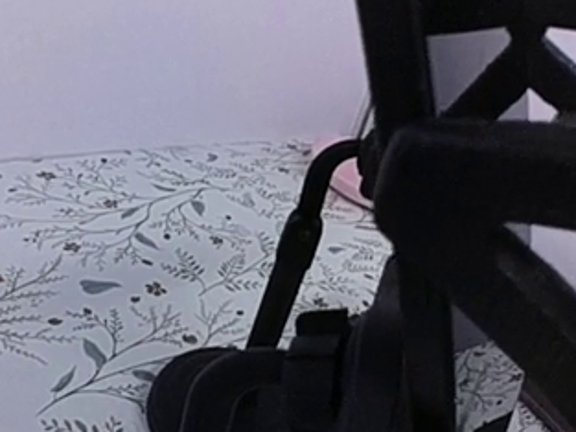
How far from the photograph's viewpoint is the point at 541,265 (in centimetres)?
7.3

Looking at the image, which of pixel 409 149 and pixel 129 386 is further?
pixel 129 386

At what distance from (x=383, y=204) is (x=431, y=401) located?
0.128 ft

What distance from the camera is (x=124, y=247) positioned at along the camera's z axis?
51.9 cm

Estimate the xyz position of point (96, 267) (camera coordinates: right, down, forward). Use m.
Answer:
(-0.152, 0.041, 0.481)

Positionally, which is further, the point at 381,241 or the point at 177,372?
the point at 381,241

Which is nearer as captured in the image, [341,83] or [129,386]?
[129,386]

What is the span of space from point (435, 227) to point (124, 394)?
0.34m

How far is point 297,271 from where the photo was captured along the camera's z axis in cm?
32.6

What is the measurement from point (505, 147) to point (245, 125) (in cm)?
75.3

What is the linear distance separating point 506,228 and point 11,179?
0.56 m

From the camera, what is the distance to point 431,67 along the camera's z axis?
0.229ft

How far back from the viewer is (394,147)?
0.235 feet

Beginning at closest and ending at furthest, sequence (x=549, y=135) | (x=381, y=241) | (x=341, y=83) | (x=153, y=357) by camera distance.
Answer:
(x=549, y=135), (x=153, y=357), (x=381, y=241), (x=341, y=83)

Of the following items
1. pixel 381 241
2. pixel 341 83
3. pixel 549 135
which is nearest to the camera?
pixel 549 135

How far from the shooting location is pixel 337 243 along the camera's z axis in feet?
2.10

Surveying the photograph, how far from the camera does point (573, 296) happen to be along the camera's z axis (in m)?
0.07

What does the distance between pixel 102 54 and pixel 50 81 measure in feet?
0.20

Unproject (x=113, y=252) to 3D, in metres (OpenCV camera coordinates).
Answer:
(-0.145, 0.030, 0.508)

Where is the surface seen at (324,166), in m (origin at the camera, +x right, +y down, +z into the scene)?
(0.018, -0.024, 0.306)

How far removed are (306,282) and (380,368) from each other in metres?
0.45

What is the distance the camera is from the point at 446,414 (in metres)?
0.10

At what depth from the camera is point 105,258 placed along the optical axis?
1.622 ft
